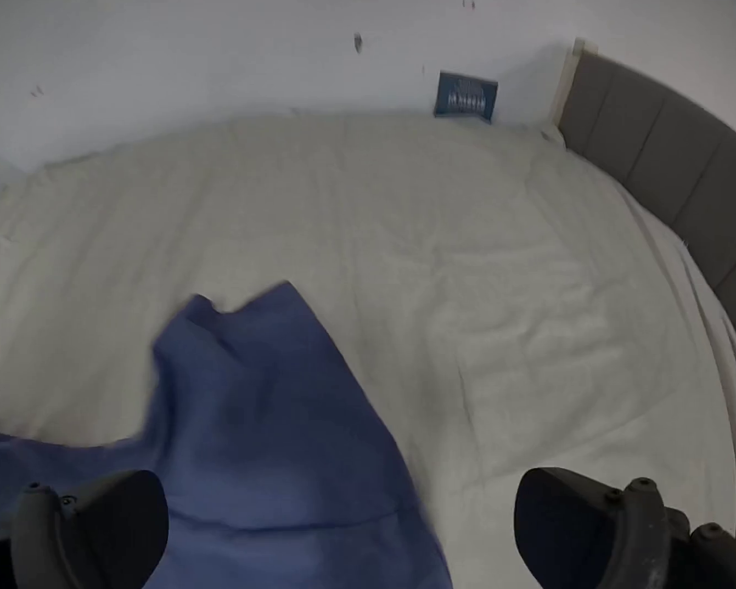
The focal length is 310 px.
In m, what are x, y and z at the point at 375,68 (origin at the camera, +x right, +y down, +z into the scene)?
(0.029, -0.583, 0.673)

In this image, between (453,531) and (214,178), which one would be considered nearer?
(453,531)

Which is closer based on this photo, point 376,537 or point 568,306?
point 376,537

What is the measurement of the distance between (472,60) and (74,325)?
987 mm

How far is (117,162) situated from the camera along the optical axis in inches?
19.25

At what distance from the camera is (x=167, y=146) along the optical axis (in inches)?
20.50

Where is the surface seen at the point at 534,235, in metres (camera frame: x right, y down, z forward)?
(0.215, -0.079, 0.366)

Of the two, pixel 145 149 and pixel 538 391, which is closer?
pixel 538 391

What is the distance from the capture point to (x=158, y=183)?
40.8cm

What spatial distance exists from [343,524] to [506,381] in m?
0.164

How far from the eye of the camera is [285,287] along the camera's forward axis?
0.887 ft

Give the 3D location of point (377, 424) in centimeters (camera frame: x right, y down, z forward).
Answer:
(0.7, 8.8, 20.2)

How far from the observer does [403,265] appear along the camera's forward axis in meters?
0.306

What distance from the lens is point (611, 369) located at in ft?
0.801

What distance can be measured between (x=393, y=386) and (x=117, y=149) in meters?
0.836

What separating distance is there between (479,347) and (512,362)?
3.2 cm

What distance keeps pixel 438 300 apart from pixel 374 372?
96 millimetres

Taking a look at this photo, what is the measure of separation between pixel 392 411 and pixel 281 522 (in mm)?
106

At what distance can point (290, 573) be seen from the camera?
13.0 cm

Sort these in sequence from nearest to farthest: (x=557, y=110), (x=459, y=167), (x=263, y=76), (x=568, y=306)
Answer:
(x=568, y=306) < (x=459, y=167) < (x=263, y=76) < (x=557, y=110)

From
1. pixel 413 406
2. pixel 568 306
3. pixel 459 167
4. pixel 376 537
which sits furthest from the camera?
pixel 459 167

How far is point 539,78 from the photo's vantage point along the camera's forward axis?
692mm

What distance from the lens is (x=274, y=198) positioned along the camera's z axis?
14.78 inches
